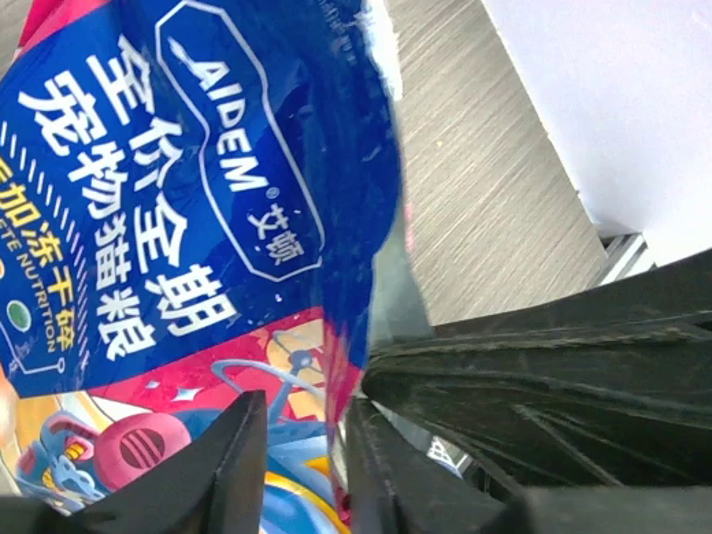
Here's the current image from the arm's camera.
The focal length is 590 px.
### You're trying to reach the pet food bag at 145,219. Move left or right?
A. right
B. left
B. left

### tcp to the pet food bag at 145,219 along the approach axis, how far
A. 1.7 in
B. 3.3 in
A. 1.7 in

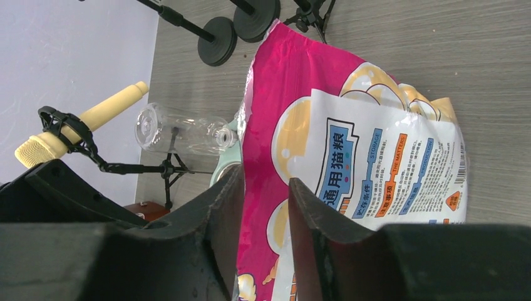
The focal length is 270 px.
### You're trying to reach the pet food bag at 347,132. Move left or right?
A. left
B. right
B. right

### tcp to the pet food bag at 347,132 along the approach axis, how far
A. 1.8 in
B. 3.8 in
A. 1.8 in

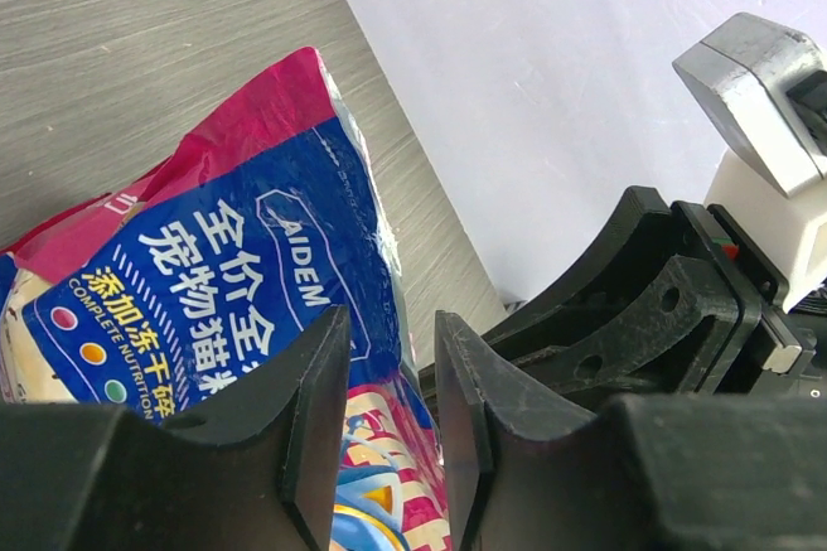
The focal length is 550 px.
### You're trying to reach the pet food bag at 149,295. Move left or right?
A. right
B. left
B. left

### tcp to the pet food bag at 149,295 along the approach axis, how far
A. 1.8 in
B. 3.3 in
A. 1.8 in

